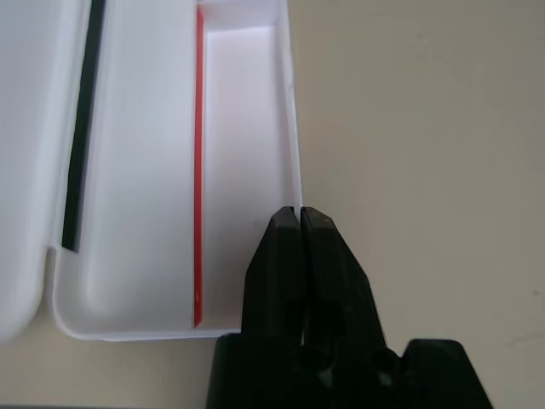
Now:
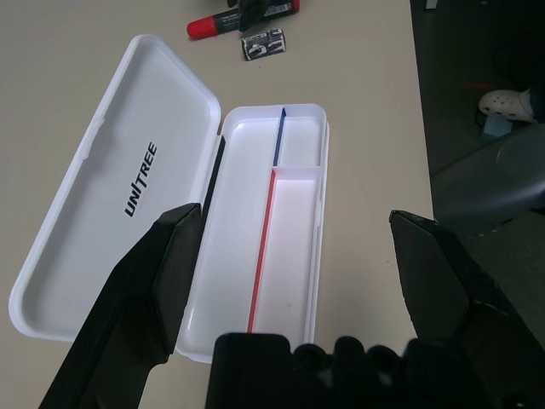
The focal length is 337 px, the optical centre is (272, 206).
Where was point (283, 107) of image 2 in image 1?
out of view
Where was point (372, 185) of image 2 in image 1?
[522, 139]
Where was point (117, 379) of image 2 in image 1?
on the gripper
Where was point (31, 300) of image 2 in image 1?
out of view
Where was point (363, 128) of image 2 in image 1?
[514, 28]
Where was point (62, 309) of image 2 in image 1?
out of view
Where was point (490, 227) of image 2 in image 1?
out of view
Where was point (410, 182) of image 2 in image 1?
out of view
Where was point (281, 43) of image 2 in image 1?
out of view
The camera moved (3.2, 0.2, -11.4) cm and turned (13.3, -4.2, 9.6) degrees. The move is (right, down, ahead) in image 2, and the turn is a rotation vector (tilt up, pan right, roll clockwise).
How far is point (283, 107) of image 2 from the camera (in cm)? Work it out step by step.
Match in image 1: out of view, so can't triangulate
Estimated depth ≈ 27.5 cm
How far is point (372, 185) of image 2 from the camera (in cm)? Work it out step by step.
Match in image 1: (522, 139)
Lens distortion: small
Corrected for the turn = (522, 139) rotated by (-13.3, 4.2, -9.6) degrees = (544, 173)
Disparity in x = 544 - 372 = 172 px
Pixels from centre = 544 - 272 = 272 px
Depth = (focal length × move right - pixels from centre × move ahead) / disparity = (337 × 3.2 - 272 × (-11.4)) / 172 = (1078.4 - (-3100.8)) / 172 = 4179.2 / 172 = 24.3 cm
